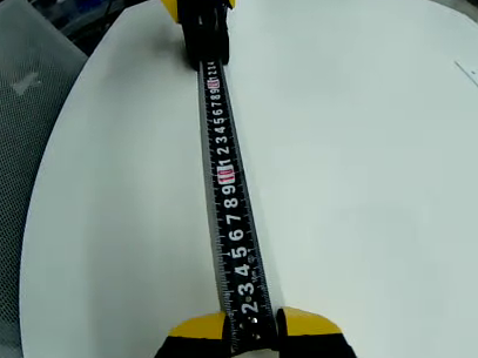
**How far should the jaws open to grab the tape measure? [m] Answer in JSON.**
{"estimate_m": 0.023}

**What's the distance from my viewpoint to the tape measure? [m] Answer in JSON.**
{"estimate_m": 0.121}

